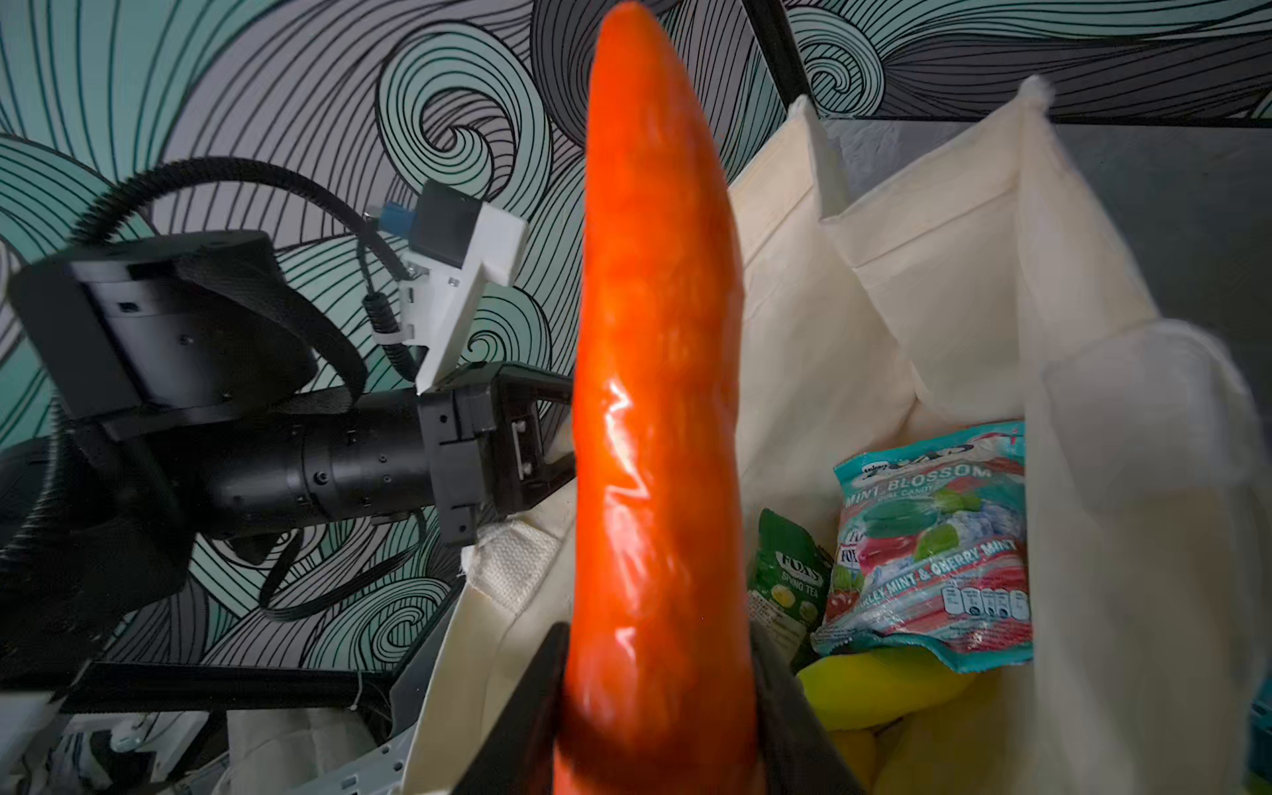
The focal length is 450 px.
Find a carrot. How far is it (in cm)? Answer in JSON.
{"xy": [656, 730], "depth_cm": 6.4}
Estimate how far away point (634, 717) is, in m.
0.07
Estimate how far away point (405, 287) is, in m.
0.20
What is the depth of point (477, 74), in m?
0.45
